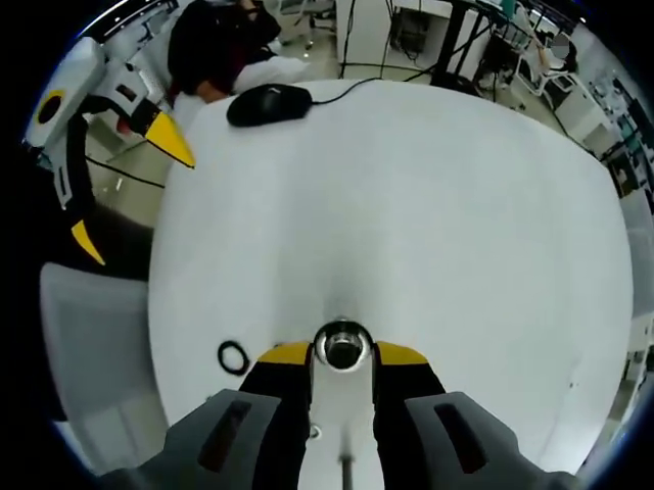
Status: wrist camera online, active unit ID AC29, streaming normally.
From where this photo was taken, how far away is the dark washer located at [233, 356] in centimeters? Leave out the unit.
16.9

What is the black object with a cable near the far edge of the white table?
A computer mouse

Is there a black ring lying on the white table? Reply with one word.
Yes

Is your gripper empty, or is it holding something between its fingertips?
Your gripper is holding a shiny metal object between its fingertips.

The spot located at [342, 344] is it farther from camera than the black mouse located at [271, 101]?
no

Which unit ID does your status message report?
The status message reports unit ID AC29.

